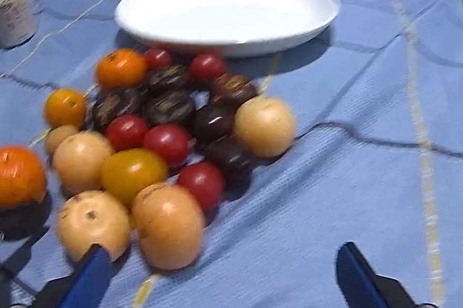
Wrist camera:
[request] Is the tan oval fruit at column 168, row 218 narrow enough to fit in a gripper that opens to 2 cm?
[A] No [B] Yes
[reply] [A]
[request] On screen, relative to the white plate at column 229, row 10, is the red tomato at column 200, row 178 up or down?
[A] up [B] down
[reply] [B]
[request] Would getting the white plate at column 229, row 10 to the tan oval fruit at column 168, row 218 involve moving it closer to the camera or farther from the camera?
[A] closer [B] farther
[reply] [A]
